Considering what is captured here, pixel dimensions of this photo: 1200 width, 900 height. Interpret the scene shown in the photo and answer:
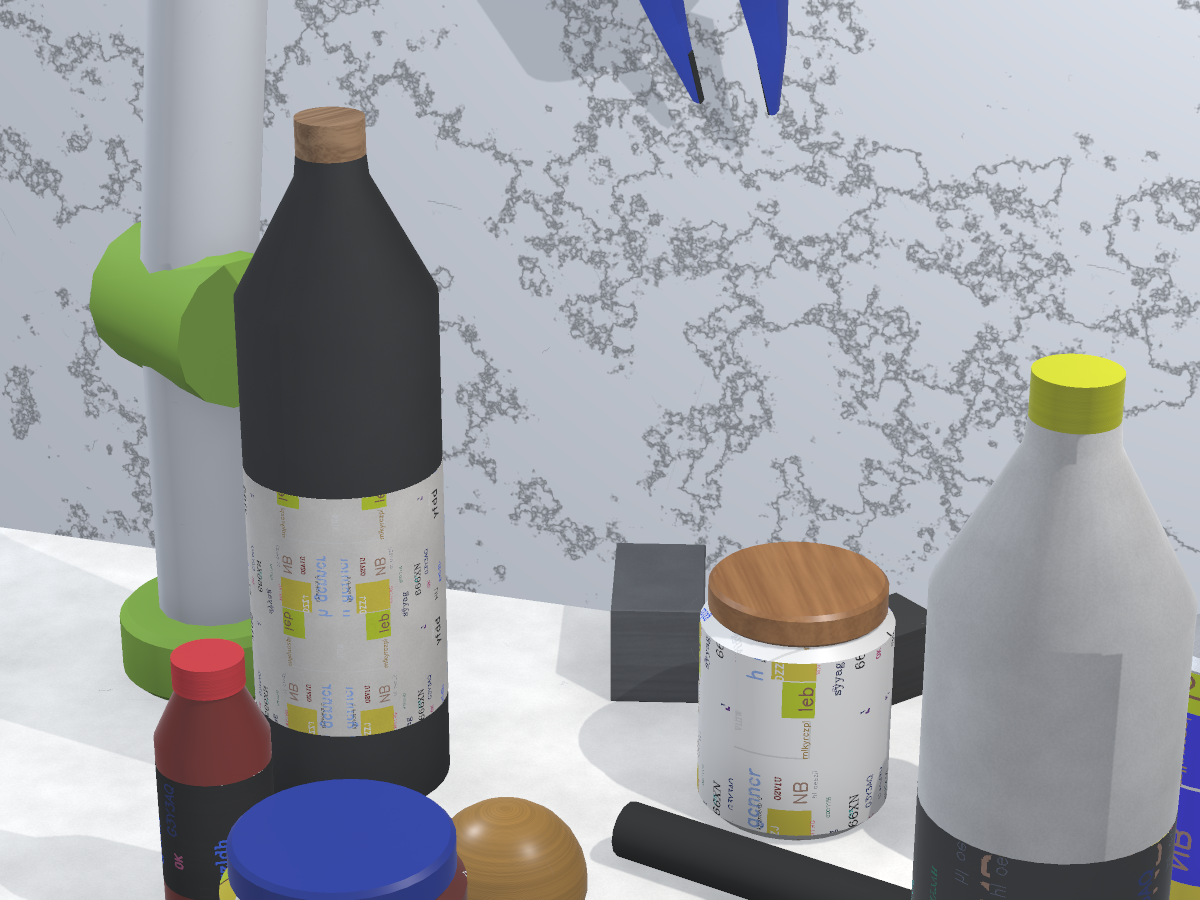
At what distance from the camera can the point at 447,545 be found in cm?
166.2

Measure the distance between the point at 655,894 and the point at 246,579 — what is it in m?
0.279

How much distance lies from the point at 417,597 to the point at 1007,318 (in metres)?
0.459

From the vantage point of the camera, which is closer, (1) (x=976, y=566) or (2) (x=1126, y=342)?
(1) (x=976, y=566)

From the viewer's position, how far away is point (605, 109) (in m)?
1.523

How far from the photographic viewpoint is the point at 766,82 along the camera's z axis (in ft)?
4.698

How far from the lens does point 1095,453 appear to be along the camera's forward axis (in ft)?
2.808

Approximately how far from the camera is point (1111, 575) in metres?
0.854

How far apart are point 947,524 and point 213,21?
56.6cm

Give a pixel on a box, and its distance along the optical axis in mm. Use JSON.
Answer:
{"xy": [656, 622], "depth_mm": 1291}

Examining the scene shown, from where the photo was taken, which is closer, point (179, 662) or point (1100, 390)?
point (1100, 390)

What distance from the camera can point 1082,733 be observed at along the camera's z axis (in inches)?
33.96

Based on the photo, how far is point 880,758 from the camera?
1.192 metres

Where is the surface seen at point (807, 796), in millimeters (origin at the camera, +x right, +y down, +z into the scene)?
(90, 151, 1175)

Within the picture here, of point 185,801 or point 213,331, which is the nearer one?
point 185,801

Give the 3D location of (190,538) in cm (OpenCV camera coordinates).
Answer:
(-19.6, 4.2, 128.9)

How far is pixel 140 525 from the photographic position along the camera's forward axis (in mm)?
1724

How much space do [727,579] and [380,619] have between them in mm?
153
